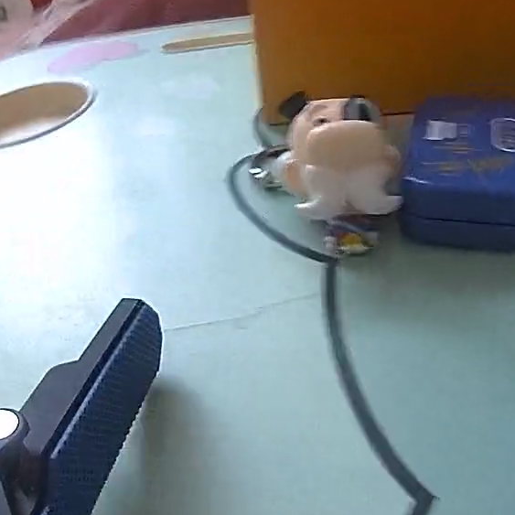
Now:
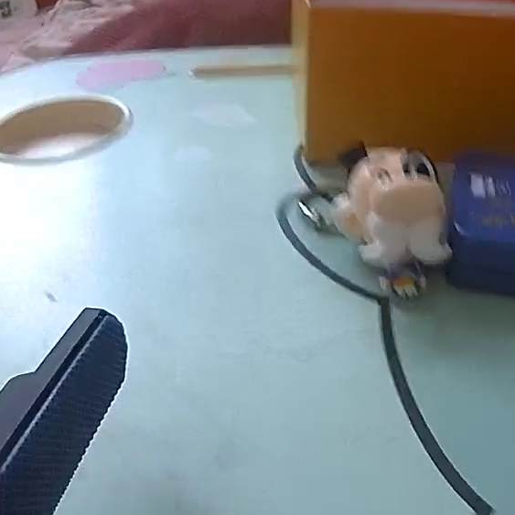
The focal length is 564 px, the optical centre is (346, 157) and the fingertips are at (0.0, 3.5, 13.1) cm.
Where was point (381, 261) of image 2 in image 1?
[320, 214]
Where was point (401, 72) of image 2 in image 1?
[358, 23]
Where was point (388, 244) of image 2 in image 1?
[325, 195]
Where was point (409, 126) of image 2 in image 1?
[371, 79]
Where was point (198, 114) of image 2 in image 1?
[164, 88]
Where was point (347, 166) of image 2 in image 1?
[289, 119]
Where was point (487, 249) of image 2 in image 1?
[445, 198]
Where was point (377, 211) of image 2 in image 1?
[312, 160]
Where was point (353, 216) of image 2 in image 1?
[291, 168]
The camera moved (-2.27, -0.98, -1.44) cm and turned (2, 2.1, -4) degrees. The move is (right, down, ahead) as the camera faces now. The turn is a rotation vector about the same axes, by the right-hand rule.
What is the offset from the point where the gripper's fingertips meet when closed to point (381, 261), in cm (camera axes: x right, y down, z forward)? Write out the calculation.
In image 1: (320, 214)
Lens distortion: small
Without the rotation = (320, 214) rotated by (-2, -2.1, 4) degrees = (294, 231)
Disparity in x = 294 − 381 = -87 px
Pixels from centre = 294 − 346 = -52 px
Depth = (focal length × move right − pixels from centre × move ahead) ÷ disparity = (564 × (-2.27) − (-52) × (-1.44)) ÷ (-87) = (-1280.28 − 74.88) ÷ (-87) = -1355.16 ÷ (-87) = 15.6 cm
Right of the camera = (x − centre x) × depth ÷ focal length = (381 − 346) × 15.6 ÷ 564 = 1.0 cm
Down from the camera = (y − centre y) × depth ÷ focal length = (261 − 157) × 15.6 ÷ 564 = 2.9 cm
From the fingertips = (right, down, depth) − fingertips = (1.0, 2.9, 15.6) − (0.0, 3.5, 13.1) = (1.0, -0.6, 2.5) cm
If I closed now, would that point be between the fingertips? no
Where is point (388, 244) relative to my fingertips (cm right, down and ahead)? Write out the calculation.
In image 1: (325, 195)
Lens distortion: small
Without the rotation = (325, 195) rotated by (-2, -2.1, 4) degrees = (301, 213)
Disparity in x = 301 − 388 = -87 px
Pixels from centre = 301 − 346 = -45 px
Depth = (focal length × move right − pixels from centre × move ahead) ÷ disparity = (564 × (-2.27) − (-45) × (-1.44)) ÷ (-87) = (-1280.28 − 64.8) ÷ (-87) = -1345.08 ÷ (-87) = 15.5 cm
Right of the camera = (x − centre x) × depth ÷ focal length = (388 − 346) × 15.5 ÷ 564 = 1.2 cm
Down from the camera = (y − centre y) × depth ÷ focal length = (244 − 157) × 15.5 ÷ 564 = 2.4 cm
From the fingertips = (right, down, depth) − fingertips = (1.2, 2.4, 15.5) − (0.0, 3.5, 13.1) = (1.2, -1.1, 2.4) cm
If I closed now, would that point be between the fingertips? no
